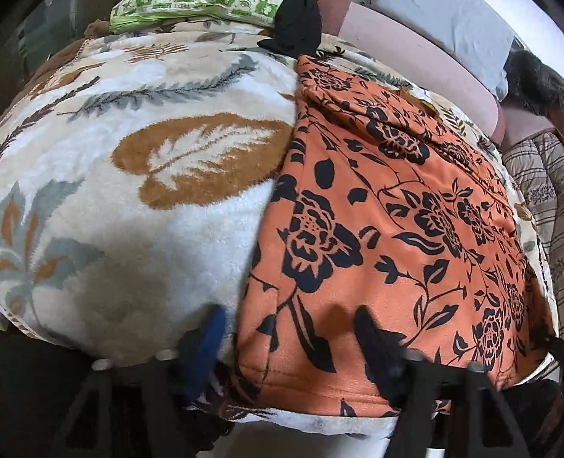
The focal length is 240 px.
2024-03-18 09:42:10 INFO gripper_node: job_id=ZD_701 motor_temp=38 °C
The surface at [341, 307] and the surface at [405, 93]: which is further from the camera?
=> The surface at [405, 93].
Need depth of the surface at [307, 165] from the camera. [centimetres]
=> Approximately 18.3 cm.
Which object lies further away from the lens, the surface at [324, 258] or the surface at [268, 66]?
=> The surface at [268, 66].
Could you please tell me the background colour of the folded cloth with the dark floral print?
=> Orange
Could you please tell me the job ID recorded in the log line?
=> The job ID is ZD_701.
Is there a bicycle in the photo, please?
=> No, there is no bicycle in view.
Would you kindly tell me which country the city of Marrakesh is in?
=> Morocco
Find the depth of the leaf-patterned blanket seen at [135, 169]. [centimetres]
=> Approximately 14.7 cm.
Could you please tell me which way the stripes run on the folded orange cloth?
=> It has a dark floral print, not stripes.
